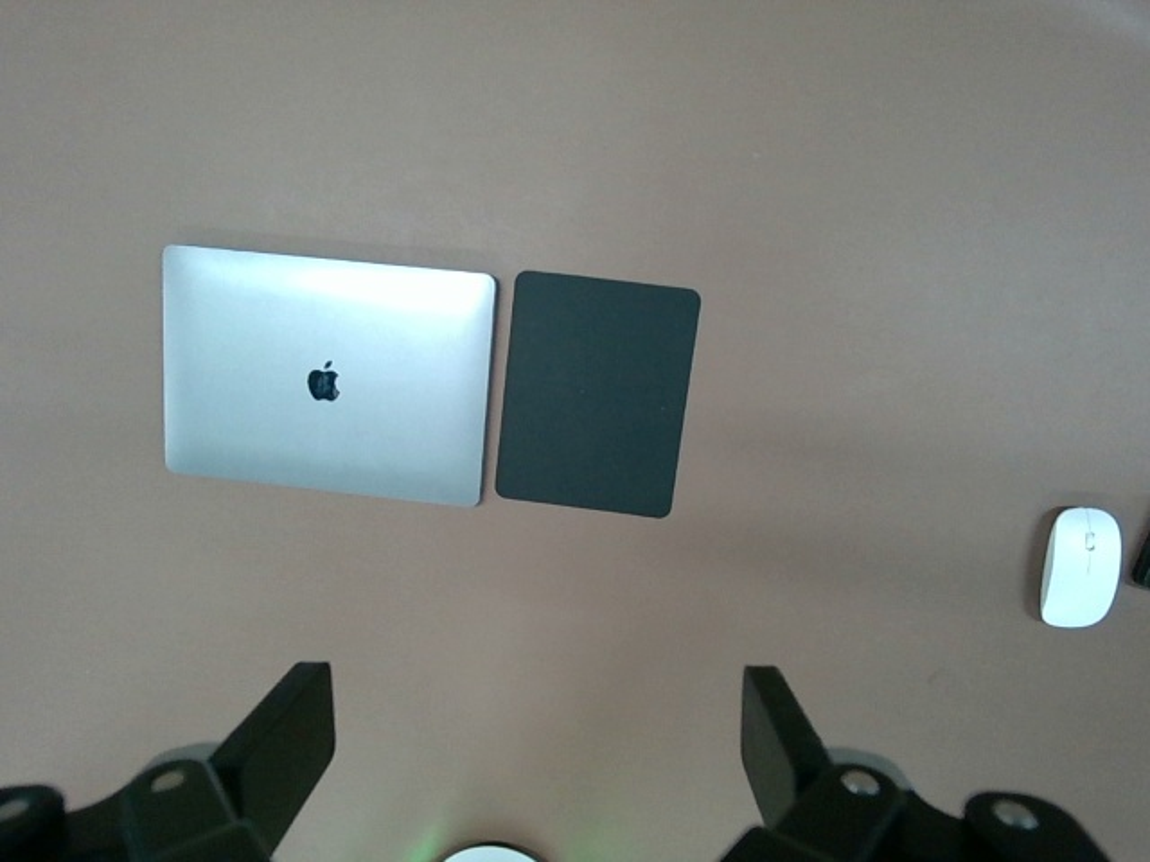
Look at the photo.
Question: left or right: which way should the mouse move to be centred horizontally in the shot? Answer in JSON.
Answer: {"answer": "left"}

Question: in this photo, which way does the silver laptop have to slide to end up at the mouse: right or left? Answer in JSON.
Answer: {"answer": "right"}

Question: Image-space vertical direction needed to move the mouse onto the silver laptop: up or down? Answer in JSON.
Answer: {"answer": "up"}

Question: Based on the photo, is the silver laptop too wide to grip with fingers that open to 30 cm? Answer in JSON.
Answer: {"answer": false}

